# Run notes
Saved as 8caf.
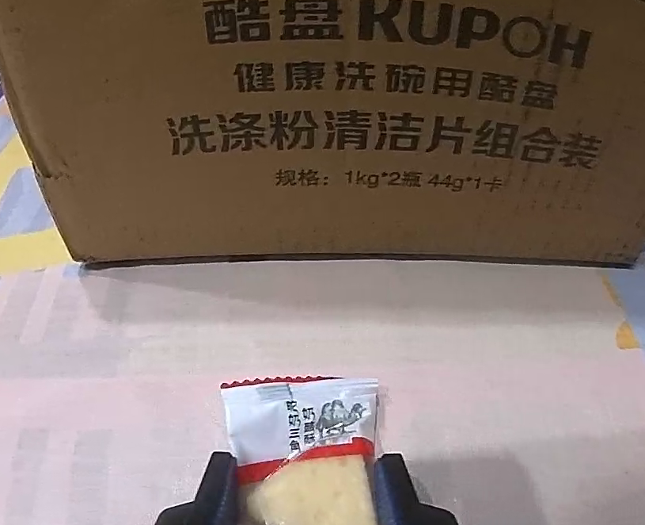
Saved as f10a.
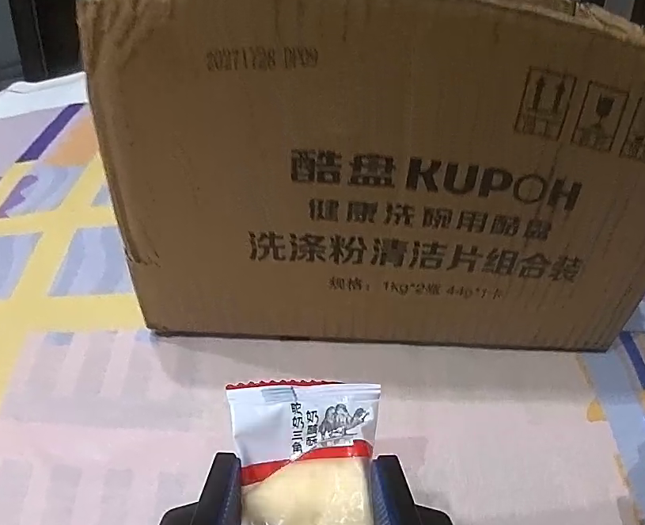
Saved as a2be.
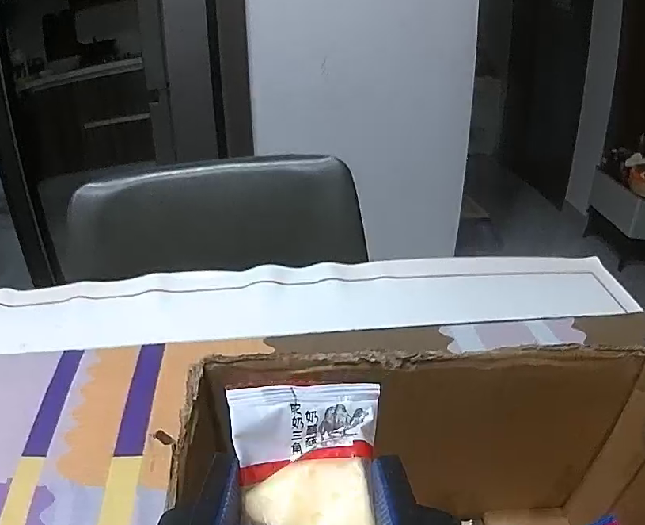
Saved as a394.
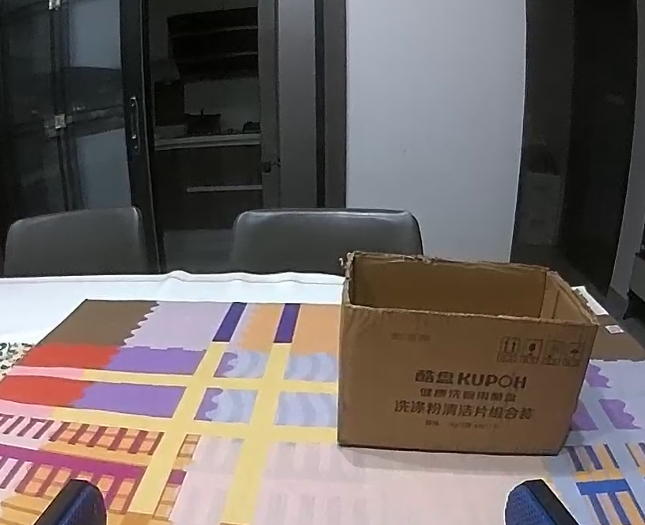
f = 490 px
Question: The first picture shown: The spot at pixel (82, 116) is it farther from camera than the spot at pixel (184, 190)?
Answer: No

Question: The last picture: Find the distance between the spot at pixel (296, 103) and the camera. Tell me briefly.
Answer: The camera is 1692 millimetres from the spot at pixel (296, 103).

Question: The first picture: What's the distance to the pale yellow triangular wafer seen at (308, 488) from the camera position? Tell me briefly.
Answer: Maybe 109 millimetres.

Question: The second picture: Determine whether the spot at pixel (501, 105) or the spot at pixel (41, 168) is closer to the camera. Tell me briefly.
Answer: The spot at pixel (501, 105) is nearer.

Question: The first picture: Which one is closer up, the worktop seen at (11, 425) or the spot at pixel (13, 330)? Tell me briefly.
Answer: Looks like the worktop seen at (11, 425).

